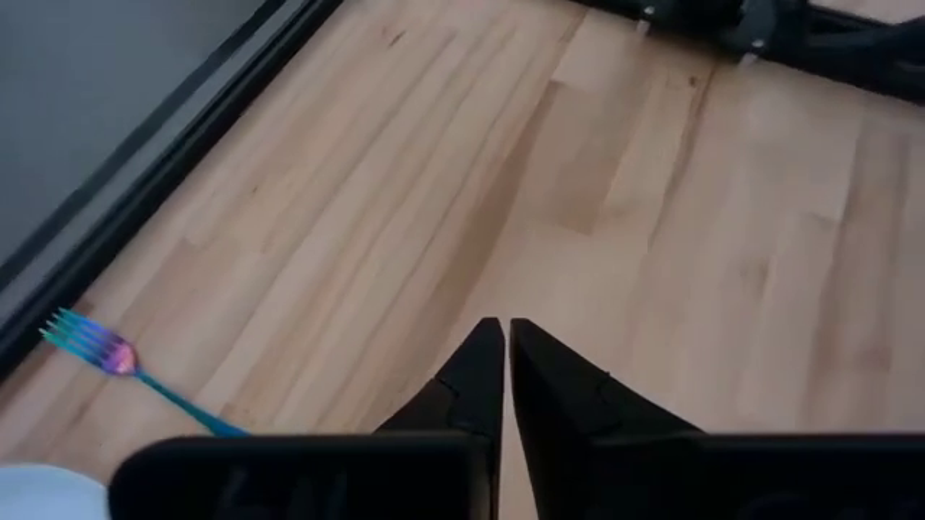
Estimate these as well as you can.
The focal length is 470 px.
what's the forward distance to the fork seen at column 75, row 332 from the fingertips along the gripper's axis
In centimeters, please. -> 20
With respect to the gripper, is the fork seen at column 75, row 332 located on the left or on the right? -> left
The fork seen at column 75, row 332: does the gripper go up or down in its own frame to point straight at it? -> down
